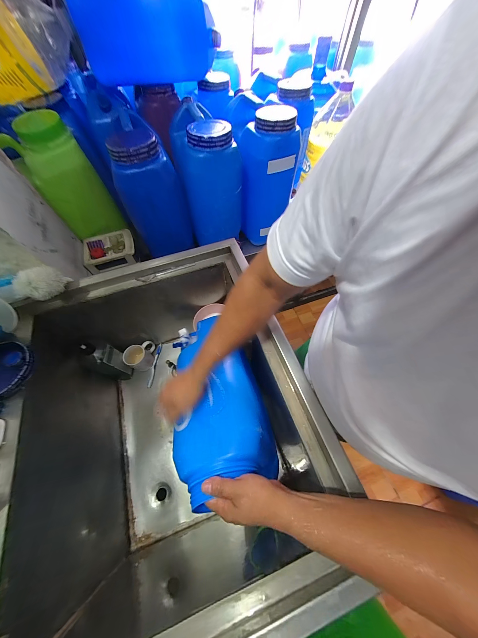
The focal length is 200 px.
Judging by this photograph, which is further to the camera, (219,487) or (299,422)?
(299,422)

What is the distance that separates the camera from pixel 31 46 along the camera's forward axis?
23.80 inches

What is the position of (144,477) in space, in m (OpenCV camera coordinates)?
(-0.307, 0.515, 0.654)

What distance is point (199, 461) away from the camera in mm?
330

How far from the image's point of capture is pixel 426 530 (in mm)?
225

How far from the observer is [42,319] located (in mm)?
531

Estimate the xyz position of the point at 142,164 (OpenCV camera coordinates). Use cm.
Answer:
(-24.0, -38.3, 50.0)

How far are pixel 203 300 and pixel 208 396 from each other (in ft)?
1.318

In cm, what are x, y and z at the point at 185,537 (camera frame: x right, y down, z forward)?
(-15.3, 62.7, 57.8)

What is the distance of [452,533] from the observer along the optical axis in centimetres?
21.7

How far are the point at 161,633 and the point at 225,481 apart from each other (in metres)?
0.212

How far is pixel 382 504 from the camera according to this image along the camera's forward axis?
0.263m

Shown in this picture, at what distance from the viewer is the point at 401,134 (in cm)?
13.6

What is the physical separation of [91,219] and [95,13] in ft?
1.601

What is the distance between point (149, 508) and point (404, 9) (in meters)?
2.172

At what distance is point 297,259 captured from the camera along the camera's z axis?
249 mm

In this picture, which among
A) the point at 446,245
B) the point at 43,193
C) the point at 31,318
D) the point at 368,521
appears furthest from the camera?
the point at 43,193

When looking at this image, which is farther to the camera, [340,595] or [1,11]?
[1,11]

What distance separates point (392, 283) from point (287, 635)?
434 mm

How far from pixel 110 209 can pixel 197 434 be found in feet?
2.529

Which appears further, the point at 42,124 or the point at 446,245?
the point at 42,124

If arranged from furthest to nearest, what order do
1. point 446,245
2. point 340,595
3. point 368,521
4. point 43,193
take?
point 43,193 > point 340,595 > point 368,521 > point 446,245

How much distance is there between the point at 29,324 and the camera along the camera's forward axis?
50.8cm
